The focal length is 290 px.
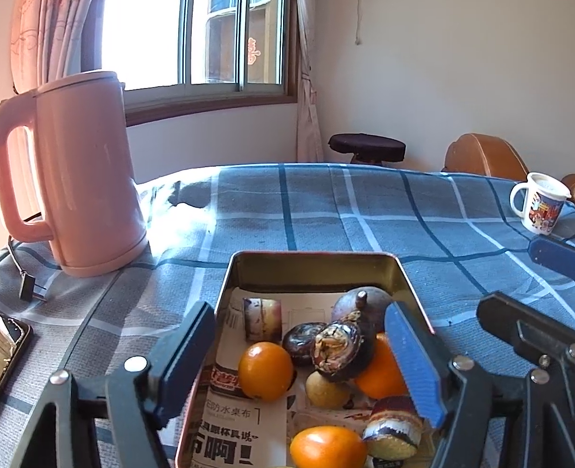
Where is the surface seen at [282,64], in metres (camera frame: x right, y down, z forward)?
(-0.053, -1.375, 2.049)

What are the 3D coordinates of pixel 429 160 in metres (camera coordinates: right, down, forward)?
(1.262, -0.652, 2.285)

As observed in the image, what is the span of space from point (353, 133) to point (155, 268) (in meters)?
2.502

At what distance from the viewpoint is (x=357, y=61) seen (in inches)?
85.82

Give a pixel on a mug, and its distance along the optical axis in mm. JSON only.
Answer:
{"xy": [539, 203], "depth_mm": 371}

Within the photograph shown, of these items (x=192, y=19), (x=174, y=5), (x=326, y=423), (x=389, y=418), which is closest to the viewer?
(x=389, y=418)

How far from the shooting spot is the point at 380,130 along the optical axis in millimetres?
2373

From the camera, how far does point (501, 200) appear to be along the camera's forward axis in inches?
17.92

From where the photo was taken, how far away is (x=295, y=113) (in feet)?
7.647

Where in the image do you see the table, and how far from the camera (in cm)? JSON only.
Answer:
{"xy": [354, 210], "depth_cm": 42.0}

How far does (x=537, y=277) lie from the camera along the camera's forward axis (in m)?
0.272

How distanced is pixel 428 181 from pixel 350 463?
18.34 inches

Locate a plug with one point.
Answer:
(32, 288)

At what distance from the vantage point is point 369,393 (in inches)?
6.16

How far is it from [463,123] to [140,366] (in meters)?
2.661

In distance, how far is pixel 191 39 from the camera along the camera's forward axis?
1178 millimetres

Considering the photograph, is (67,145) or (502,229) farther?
(502,229)

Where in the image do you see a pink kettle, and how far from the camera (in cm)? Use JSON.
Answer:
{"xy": [81, 177], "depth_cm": 25.3}

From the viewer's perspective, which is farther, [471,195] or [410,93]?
[410,93]

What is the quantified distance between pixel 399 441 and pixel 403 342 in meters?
0.074

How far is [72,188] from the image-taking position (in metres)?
0.249
